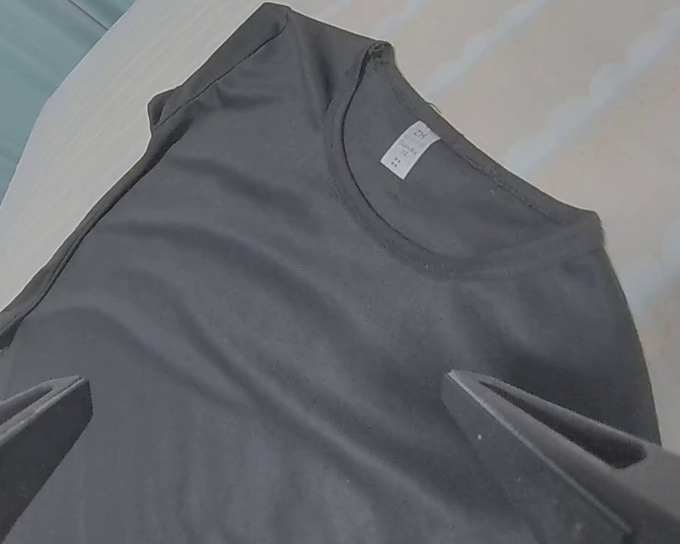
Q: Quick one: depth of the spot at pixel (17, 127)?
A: ~1431 millimetres
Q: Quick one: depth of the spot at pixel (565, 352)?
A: ~141 millimetres
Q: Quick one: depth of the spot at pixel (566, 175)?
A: ~164 millimetres
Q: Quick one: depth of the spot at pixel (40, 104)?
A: ~1383 millimetres
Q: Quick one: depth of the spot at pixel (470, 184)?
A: ~185 millimetres
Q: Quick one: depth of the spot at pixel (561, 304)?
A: ~147 millimetres
